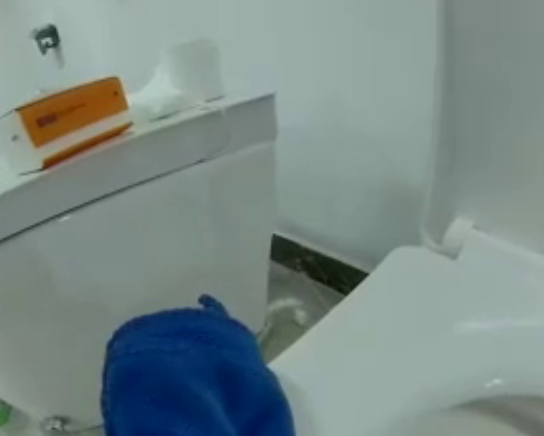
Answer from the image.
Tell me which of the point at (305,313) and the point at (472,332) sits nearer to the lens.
The point at (472,332).
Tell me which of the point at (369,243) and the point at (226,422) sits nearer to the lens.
The point at (226,422).
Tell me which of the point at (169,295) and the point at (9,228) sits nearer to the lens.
The point at (9,228).
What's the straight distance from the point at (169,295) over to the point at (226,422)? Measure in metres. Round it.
Around 0.41 meters.
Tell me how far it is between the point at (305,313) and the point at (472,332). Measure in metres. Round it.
Around 0.62 meters.
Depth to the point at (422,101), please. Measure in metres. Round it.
Around 0.60 meters.
